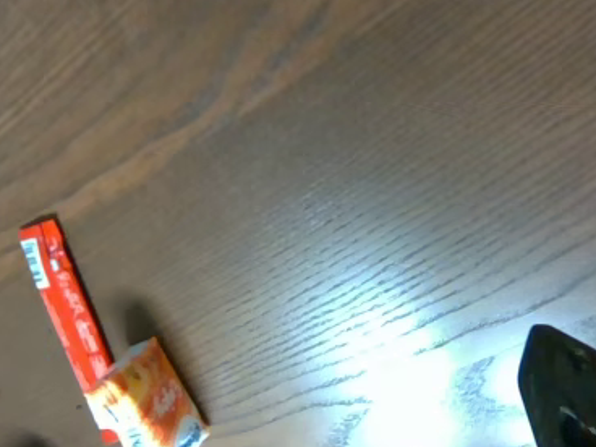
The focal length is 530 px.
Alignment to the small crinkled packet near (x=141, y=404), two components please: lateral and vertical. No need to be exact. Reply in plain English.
Pointing the fingers straight at the small crinkled packet near (x=141, y=404) calls for a shift of 6 cm to the left and 17 cm down.
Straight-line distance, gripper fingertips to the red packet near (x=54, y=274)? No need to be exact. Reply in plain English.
The red packet near (x=54, y=274) sits 27 cm from the gripper's fingertips.
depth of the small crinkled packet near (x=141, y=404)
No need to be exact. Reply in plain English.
From where the picture was taken, the small crinkled packet near (x=141, y=404) is about 30 cm away.
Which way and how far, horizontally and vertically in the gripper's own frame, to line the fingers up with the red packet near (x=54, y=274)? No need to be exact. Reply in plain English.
To center the red packet near (x=54, y=274) on the tool axis, the gripper moves 13 cm to the left and 12 cm down.
